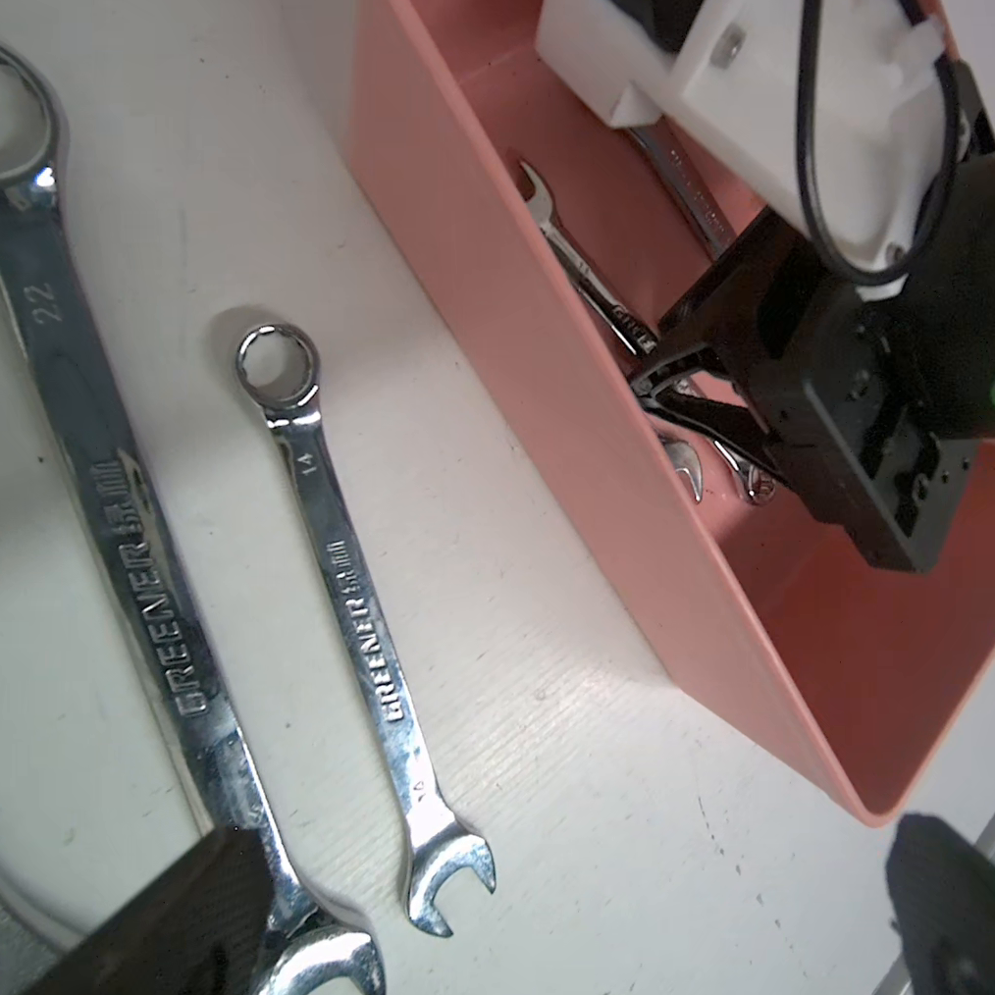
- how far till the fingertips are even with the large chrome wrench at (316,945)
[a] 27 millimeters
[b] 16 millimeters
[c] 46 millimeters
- c
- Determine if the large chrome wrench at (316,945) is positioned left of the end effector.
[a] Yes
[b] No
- a
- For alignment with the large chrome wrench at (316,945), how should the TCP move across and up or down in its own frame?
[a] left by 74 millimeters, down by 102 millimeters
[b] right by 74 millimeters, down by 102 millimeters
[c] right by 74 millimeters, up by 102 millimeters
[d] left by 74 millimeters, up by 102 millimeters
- a
